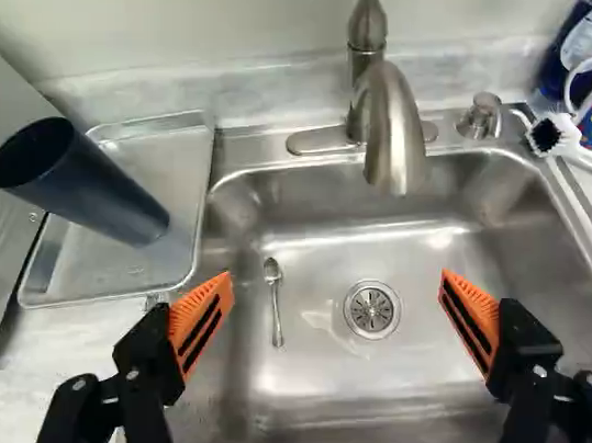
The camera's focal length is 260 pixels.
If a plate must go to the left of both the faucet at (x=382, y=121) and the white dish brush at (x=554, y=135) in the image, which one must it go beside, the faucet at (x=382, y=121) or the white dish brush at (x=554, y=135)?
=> the faucet
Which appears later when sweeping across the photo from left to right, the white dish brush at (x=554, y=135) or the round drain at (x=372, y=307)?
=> the white dish brush
